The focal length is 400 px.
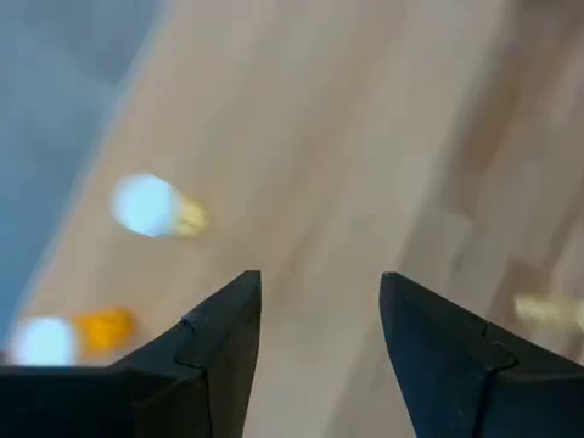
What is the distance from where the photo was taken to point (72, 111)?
51.96 inches

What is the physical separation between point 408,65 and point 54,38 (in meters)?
1.53

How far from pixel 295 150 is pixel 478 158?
215 millimetres

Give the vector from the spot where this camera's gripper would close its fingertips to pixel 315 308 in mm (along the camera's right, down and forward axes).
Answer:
(3, 31, 116)

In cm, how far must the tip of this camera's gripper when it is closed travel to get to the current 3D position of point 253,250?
12.7

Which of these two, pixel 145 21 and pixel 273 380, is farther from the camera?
pixel 145 21

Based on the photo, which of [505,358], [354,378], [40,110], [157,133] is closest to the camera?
[505,358]

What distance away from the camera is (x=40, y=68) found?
1.35 m

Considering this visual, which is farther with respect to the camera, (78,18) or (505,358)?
(78,18)

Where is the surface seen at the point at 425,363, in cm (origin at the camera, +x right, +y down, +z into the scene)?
(2.7, 2.9, 7.9)

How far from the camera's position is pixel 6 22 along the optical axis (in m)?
1.38

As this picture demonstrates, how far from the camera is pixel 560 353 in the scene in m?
0.35

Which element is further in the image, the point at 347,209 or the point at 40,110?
the point at 40,110

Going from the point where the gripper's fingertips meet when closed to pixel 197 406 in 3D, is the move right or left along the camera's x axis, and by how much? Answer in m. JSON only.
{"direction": "left", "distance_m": 0.022}

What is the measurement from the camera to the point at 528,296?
0.35 meters

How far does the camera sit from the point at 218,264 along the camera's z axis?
0.764 feet

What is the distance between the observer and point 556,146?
14.36 inches

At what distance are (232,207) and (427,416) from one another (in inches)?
6.89

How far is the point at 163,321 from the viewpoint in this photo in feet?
0.76

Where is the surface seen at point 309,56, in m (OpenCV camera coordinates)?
(0.011, -0.099, 0.241)

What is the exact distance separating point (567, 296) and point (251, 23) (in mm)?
349

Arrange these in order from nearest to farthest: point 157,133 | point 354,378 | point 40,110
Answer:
point 354,378
point 157,133
point 40,110

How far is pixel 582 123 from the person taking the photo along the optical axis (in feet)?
1.20

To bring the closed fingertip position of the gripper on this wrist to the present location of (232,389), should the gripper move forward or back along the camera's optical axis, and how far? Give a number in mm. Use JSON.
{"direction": "back", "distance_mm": 39}

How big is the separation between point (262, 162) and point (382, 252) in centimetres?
8.8

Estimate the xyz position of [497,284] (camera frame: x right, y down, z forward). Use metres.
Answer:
(0.187, 0.059, 0.356)

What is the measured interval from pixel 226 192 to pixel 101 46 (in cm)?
138.1
